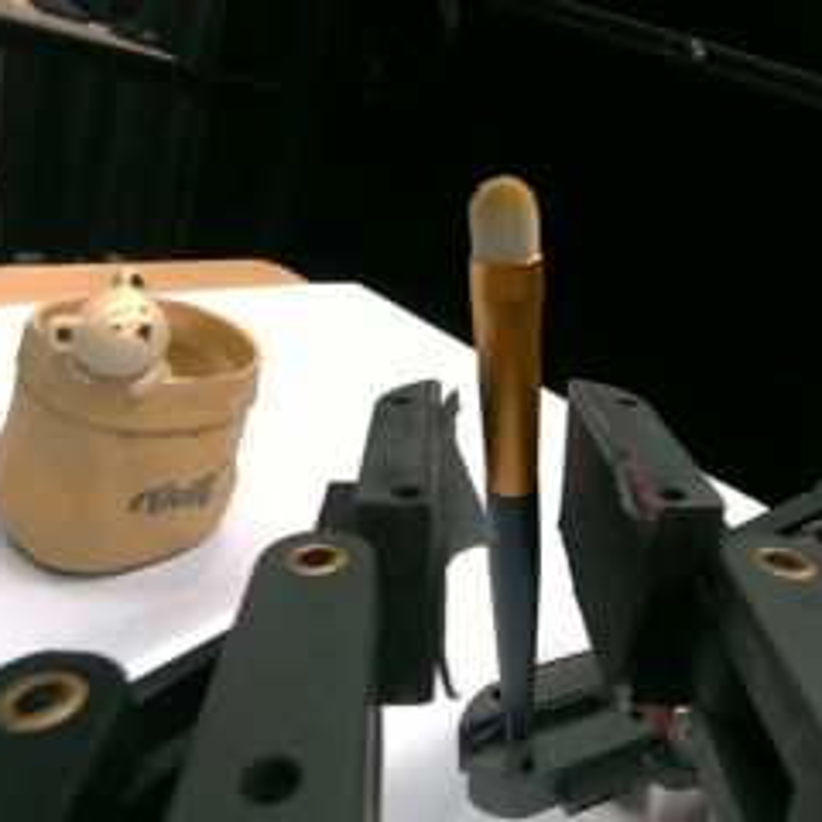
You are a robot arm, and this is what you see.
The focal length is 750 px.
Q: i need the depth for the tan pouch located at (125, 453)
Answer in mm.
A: Close to 236 mm.
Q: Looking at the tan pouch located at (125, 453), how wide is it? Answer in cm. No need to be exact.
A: 8 cm
